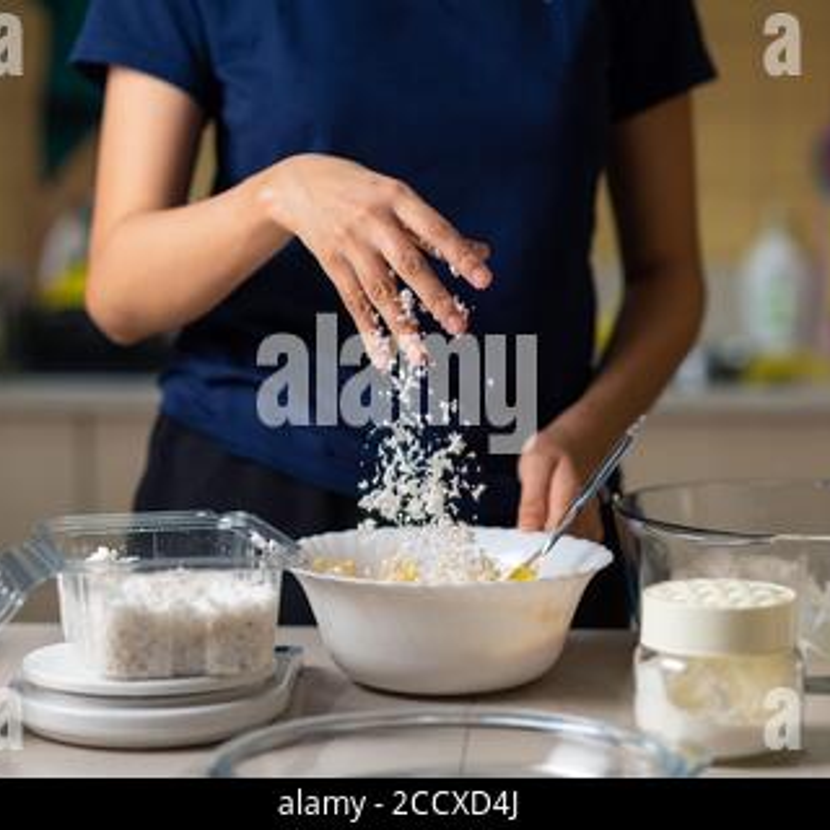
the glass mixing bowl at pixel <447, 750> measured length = 0.25 m
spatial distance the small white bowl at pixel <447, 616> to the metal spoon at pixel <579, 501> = 0.15 m
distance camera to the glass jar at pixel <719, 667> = 1.54 m
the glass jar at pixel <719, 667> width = 0.09 m
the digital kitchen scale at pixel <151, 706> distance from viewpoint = 1.56 m
